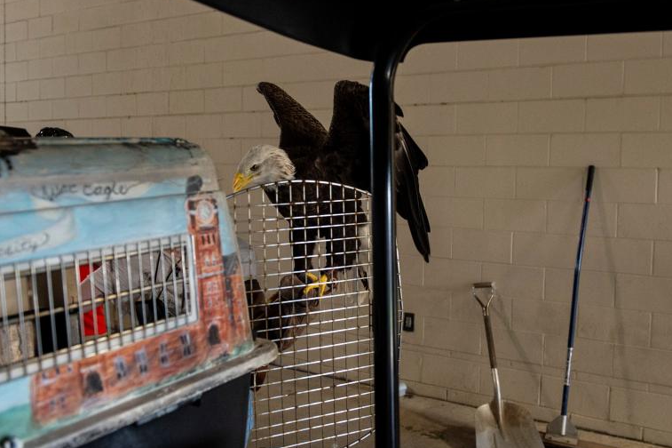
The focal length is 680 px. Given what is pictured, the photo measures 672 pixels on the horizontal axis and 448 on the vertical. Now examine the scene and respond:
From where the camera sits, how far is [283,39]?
3989 mm

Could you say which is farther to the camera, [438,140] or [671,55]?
[438,140]

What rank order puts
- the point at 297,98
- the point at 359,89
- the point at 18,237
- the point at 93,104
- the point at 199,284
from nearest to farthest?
the point at 18,237 < the point at 199,284 < the point at 359,89 < the point at 297,98 < the point at 93,104

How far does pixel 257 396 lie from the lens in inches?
117

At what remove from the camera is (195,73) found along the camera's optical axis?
173 inches

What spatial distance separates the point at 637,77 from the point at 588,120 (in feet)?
0.89

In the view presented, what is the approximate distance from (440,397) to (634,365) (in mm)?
1025

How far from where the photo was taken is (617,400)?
10.4 ft

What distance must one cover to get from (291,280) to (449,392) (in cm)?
189

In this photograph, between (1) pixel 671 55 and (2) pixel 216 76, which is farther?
(2) pixel 216 76

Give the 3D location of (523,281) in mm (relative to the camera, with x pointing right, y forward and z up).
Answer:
(927, 3344, -283)

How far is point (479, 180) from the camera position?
11.2 feet

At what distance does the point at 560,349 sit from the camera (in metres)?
3.28

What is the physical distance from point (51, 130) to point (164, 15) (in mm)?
1413

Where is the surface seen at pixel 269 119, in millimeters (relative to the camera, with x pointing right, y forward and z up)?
(-403, 4093, 633)

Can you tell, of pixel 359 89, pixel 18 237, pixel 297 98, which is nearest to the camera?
pixel 18 237

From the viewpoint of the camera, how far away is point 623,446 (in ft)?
10.1

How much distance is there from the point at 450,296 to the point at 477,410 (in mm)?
622

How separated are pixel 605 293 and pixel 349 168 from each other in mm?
1384

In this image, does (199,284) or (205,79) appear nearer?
(199,284)

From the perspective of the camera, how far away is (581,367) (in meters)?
3.24

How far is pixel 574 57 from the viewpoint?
122 inches

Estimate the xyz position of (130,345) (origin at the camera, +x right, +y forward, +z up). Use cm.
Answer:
(-22, 74, -13)
